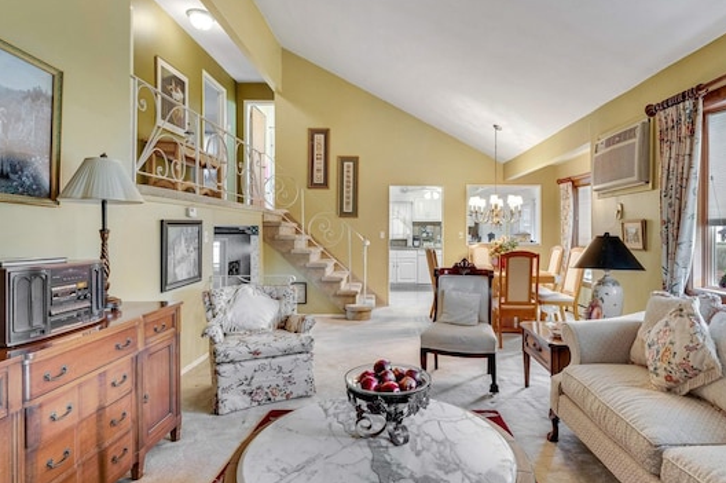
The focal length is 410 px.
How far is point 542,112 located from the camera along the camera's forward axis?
15.7ft

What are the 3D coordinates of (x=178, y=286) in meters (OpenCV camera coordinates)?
(-1.70, 0.42, 3.93)

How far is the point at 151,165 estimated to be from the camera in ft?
16.6

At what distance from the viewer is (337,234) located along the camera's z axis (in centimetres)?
736

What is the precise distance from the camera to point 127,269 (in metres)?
3.18

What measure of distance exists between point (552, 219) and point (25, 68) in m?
7.35

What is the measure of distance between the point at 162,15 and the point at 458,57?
355 cm

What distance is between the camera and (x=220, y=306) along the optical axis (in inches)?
136

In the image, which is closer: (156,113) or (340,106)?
(156,113)

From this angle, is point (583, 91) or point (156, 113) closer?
point (583, 91)

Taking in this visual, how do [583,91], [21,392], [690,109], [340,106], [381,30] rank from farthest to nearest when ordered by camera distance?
[340,106] > [381,30] > [583,91] > [690,109] > [21,392]

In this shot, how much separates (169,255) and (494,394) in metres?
3.06

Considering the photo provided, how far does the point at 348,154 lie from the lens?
730 cm

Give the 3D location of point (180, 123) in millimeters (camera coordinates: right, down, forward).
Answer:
(-2357, -1546, 5526)

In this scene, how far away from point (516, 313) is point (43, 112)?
14.9 ft

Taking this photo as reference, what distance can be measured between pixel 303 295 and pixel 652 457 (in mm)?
5571

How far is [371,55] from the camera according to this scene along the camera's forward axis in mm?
5633

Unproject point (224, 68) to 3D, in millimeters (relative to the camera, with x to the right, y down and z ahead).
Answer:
(-2213, -2810, 6797)

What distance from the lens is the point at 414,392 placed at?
1700 mm

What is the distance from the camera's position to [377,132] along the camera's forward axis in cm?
728

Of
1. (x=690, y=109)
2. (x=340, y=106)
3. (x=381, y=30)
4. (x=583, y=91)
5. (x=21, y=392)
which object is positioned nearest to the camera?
(x=21, y=392)

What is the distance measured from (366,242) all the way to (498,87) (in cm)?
329

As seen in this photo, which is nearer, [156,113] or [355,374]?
[355,374]
